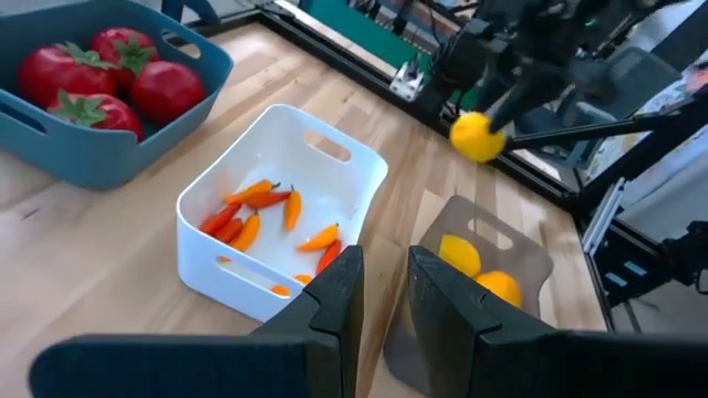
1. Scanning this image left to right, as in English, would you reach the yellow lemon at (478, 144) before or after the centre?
after
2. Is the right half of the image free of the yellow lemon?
no
